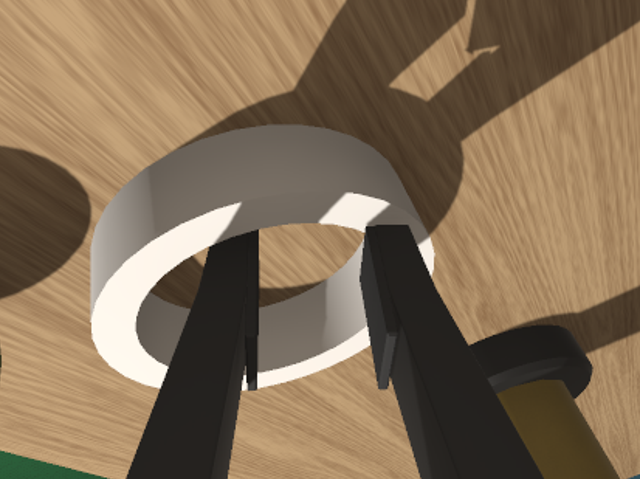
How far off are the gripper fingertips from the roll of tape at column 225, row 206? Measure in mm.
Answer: 33 mm
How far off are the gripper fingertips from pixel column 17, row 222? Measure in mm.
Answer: 78 mm
